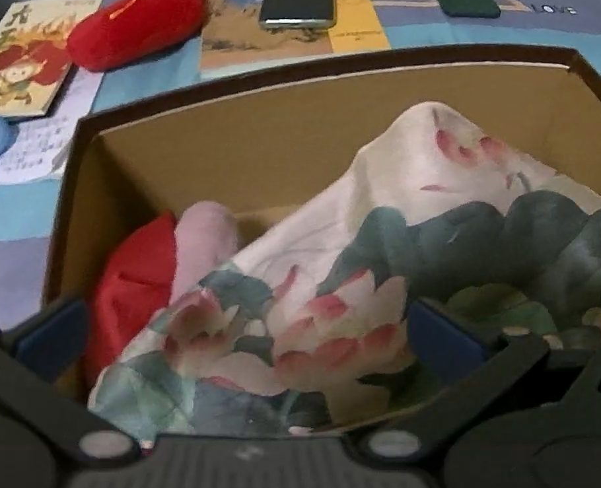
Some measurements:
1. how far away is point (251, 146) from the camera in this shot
around 29.8 centimeters
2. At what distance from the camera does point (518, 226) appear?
around 22.2 centimeters
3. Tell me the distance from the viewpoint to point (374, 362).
around 20.3 centimeters
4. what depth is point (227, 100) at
around 26.7 centimeters
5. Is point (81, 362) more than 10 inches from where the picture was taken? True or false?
false
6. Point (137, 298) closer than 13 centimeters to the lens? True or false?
false
